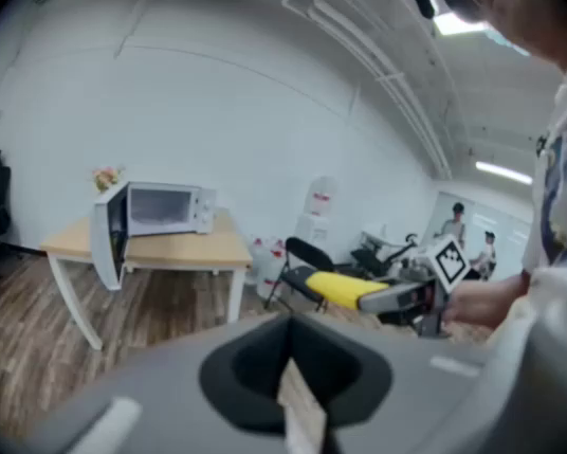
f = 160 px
depth of the point at [372, 98]
Answer: Roughly 187.5 centimeters from the viewpoint.
Distance of the microwave located at [164, 209] from the lens?
Answer: 66.0 centimeters or so.
How far into the scene is the corn located at [341, 286], counting from the camera?
Answer: I'd say 22.8 centimeters.
what is distance between the corn located at [341, 286] and the microwave located at [164, 209]
Answer: 80.4 centimeters
Find the distance between the point at [170, 329] and the camera.
Answer: Estimated at 87.6 centimeters.
the point at [430, 229] further than 300 centimeters from cam
Answer: Yes
